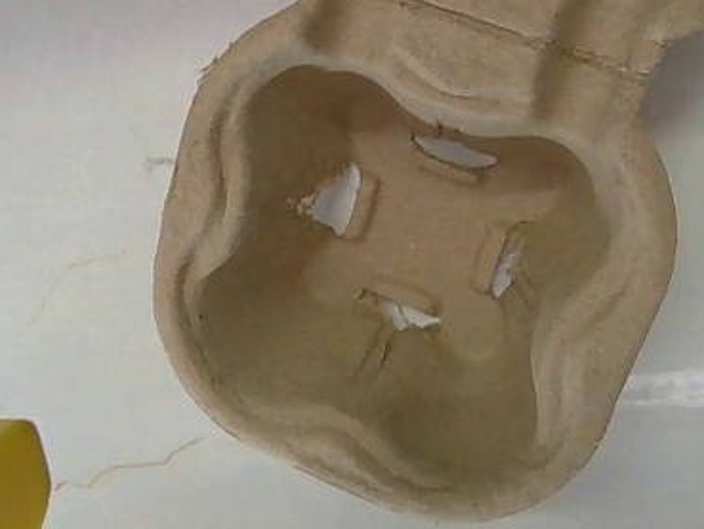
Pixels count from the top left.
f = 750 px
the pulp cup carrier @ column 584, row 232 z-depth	15.8 cm
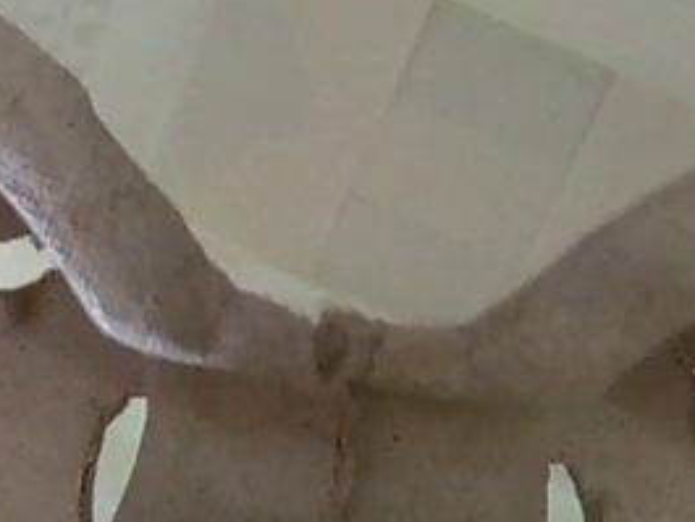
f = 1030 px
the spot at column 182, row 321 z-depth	7.4 cm
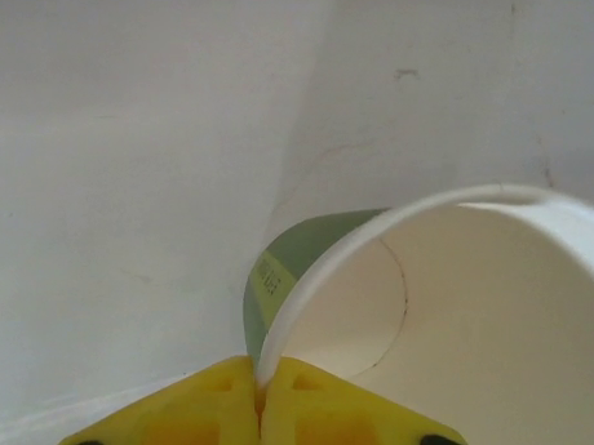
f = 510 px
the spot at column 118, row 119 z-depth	16.9 cm
